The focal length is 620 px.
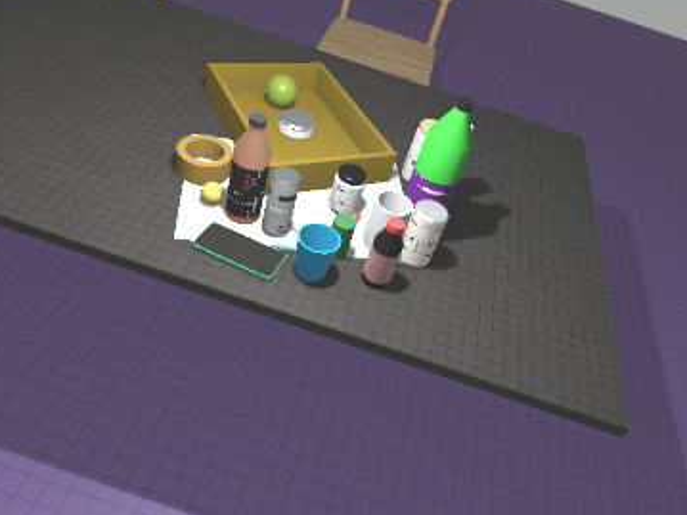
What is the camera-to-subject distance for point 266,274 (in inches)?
42.94

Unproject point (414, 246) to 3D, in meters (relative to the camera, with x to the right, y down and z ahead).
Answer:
(0.133, -0.025, 1.170)

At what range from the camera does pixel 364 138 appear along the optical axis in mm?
1426

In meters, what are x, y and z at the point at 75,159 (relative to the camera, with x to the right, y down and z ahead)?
(-0.518, -0.192, 1.203)

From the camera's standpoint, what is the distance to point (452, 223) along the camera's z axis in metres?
1.342

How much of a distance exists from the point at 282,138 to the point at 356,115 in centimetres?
18.3

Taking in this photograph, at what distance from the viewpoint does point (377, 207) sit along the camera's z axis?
115.5 centimetres

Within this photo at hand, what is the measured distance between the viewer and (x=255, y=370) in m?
1.758

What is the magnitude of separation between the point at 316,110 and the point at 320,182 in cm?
32.1

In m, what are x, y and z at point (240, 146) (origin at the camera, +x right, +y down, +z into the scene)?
(-0.180, -0.196, 1.079)

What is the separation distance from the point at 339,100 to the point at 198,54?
1.363 feet

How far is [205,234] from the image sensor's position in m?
1.126

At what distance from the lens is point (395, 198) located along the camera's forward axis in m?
1.202

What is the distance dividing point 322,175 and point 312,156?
124mm

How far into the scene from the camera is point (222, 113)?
1393mm

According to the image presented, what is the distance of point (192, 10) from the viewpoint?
178.7cm
